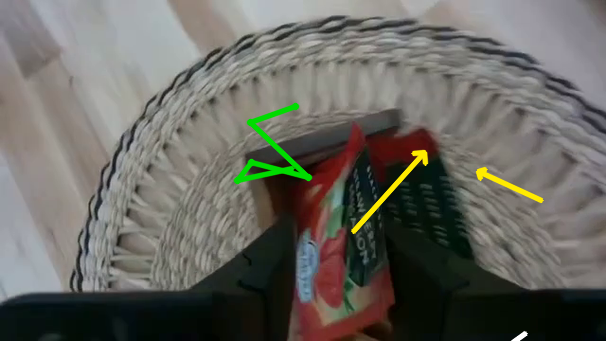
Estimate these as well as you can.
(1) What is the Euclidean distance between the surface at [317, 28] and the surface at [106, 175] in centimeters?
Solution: 17.9
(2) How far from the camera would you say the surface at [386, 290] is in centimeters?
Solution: 8.4
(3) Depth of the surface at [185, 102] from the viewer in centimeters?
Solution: 21.2
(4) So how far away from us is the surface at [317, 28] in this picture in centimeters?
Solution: 20.2
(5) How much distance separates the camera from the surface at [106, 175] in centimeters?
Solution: 21.7
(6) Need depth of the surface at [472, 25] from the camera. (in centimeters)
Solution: 19.0
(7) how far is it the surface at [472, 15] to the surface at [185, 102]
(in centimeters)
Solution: 19.5
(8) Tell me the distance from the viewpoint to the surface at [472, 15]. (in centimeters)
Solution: 19.1
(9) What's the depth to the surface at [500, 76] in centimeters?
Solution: 18.1
